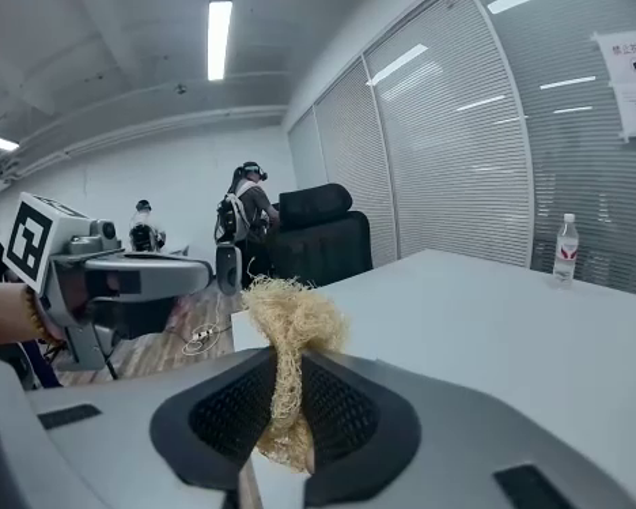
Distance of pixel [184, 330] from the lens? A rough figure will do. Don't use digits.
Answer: Six feet.
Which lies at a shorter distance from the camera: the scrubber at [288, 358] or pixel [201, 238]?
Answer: The scrubber at [288, 358].
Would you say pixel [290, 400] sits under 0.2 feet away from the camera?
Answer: No.
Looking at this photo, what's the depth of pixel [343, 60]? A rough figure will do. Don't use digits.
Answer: Five feet.
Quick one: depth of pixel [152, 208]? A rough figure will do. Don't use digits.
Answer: Eight feet.
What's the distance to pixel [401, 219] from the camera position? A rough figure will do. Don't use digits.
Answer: Five feet.
